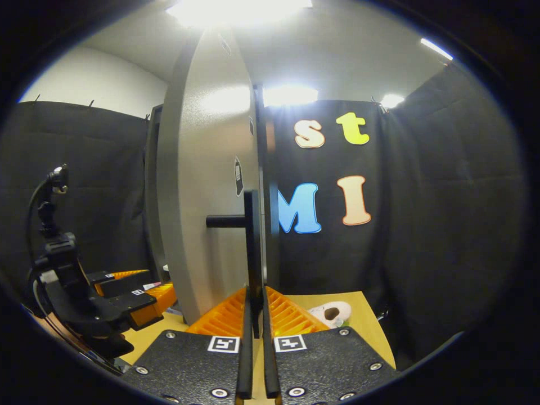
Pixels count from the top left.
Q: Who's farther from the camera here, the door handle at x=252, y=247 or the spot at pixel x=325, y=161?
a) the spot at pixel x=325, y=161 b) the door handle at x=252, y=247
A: a)
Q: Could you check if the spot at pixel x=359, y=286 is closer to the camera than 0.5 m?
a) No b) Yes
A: a)
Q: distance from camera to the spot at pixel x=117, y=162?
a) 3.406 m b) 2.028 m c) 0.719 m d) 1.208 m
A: c)
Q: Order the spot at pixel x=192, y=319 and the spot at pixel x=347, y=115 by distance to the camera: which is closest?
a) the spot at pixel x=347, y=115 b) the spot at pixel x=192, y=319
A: b)
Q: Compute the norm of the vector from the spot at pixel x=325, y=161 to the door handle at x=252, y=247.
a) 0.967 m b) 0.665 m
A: a)
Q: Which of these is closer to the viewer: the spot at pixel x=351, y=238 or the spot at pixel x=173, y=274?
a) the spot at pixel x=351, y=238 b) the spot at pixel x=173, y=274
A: b)
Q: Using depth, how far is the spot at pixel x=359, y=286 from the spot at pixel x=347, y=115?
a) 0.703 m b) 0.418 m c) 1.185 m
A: c)
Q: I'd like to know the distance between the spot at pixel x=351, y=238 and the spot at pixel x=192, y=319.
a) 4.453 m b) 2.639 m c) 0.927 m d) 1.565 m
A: c)
